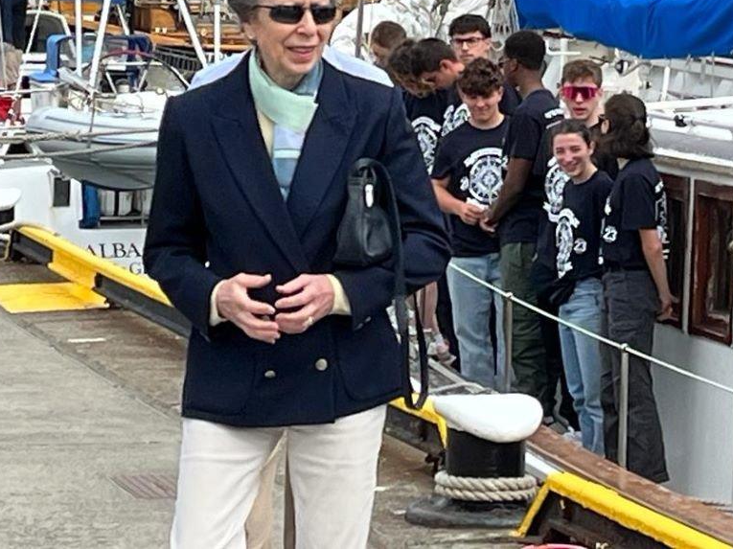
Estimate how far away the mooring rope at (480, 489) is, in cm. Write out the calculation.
Opposite edges: (434, 486), (537, 489)
Actual span ~ 33.4 cm
Apparent span = sqrt((537 - 434)**2 + (489 - 486)**2) = 103 px
Focal length ~ 1960 px
Depth = focal length * actual span / apparent span = 1960 * 33.4 / 103 = 635.6 cm
